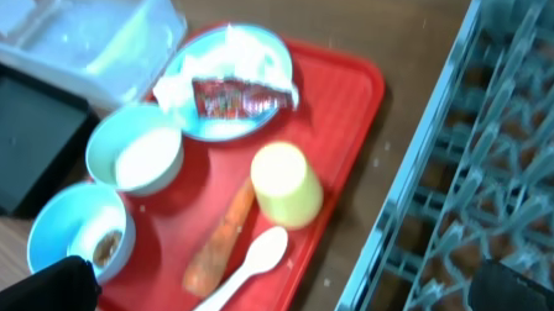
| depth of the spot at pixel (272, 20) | 59.9 cm. |
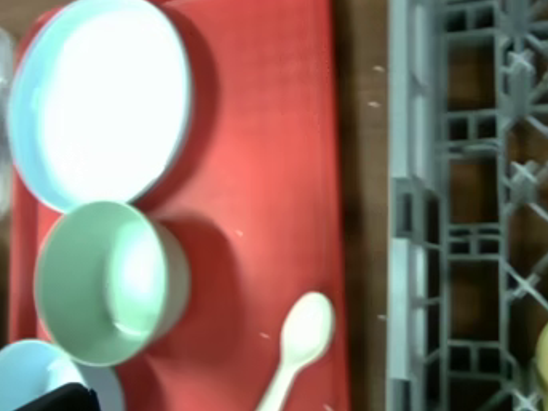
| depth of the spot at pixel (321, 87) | 37.3 cm. |
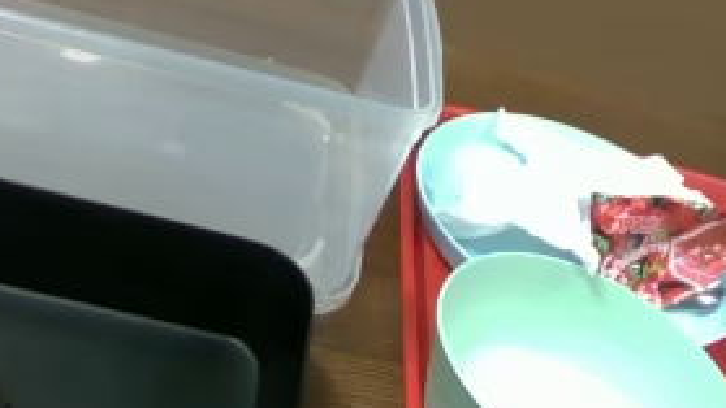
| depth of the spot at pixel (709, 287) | 41.5 cm. |
